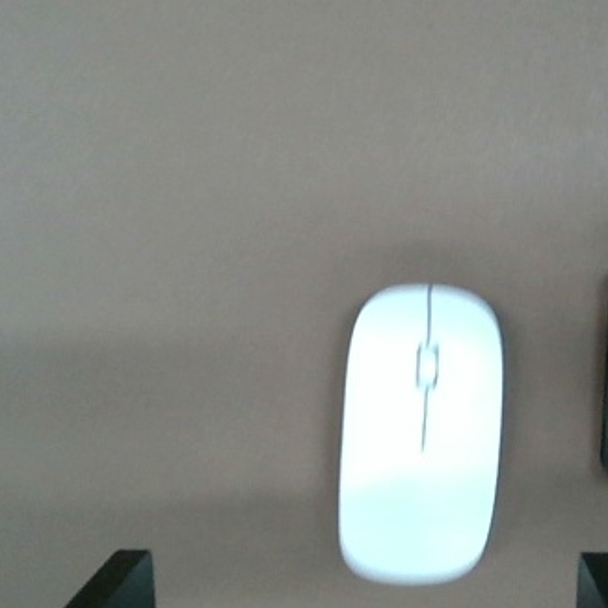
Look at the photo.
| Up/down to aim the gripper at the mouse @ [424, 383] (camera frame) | Up. |
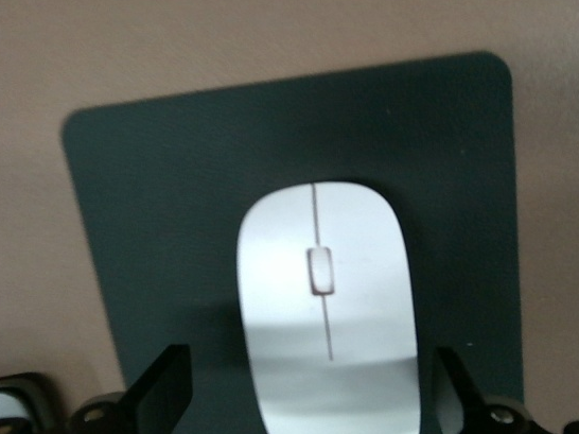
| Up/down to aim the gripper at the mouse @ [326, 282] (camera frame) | Up. |
